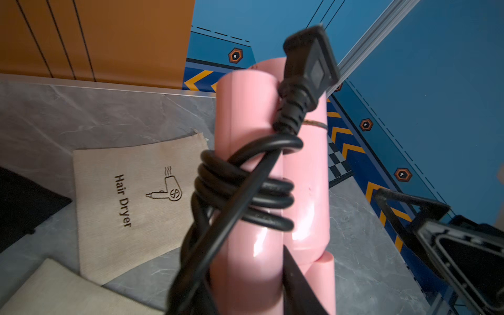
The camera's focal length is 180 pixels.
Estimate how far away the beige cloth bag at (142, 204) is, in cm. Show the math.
Actual size ≈ 20.2 cm
Opposite edges: (135, 146), (150, 259)
Apparent size = √((150 - 135)² + (259 - 146)²) = 114 px
Distance = focal length × actual size / apparent size = 180 × 20.2 / 114 = 31.9 cm
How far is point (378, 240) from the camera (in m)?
0.53
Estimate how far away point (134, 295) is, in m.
0.26
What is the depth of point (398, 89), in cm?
57.7
